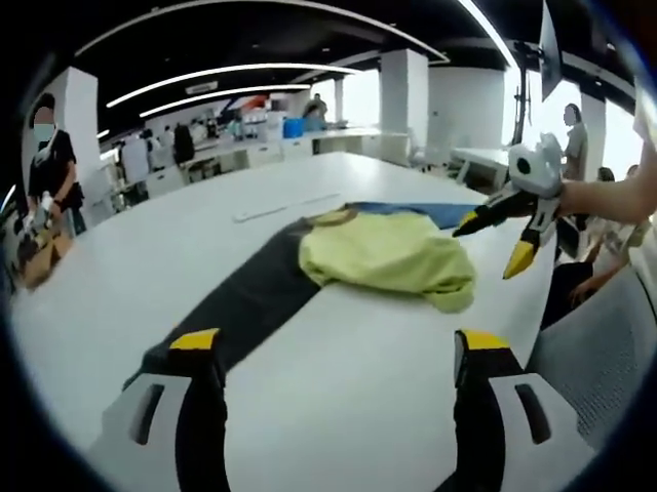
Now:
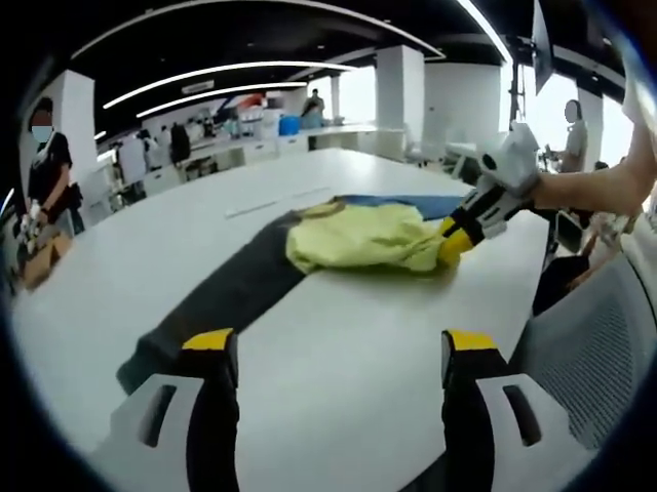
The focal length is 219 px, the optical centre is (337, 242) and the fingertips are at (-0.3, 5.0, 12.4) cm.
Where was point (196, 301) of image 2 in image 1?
[208, 313]
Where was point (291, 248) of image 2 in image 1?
[304, 258]
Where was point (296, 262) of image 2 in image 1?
[310, 274]
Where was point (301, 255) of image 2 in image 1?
[315, 267]
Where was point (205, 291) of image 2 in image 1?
[217, 301]
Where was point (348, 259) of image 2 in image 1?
[363, 271]
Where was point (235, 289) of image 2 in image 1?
[249, 299]
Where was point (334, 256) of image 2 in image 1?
[348, 268]
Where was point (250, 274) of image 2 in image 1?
[264, 283]
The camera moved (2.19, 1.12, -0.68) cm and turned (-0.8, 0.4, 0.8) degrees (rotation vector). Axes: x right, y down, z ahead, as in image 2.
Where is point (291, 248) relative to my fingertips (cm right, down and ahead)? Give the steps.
In image 1: (304, 258)
Lens distortion: too large to triangulate
Depth by eye ≈ 34.7 cm
Right of the camera ≈ -7.5 cm
Down from the camera ≈ 0.9 cm
From the fingertips = (right, down, depth) - fingertips = (-7.5, 0.9, 34.7) - (-0.3, 5.0, 12.4) = (-7.2, -4.1, 22.3) cm
If I closed now, would that point be between the fingertips? no
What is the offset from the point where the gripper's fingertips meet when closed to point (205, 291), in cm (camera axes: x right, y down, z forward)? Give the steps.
In image 1: (217, 301)
Lens distortion: too large to triangulate
Depth by eye ≈ 27.2 cm
Right of the camera ≈ -19.3 cm
Down from the camera ≈ 7.2 cm
From the fingertips = (right, down, depth) - fingertips = (-19.3, 7.2, 27.2) - (-0.3, 5.0, 12.4) = (-19.0, 2.2, 14.8) cm
If I closed now, would that point be between the fingertips? no
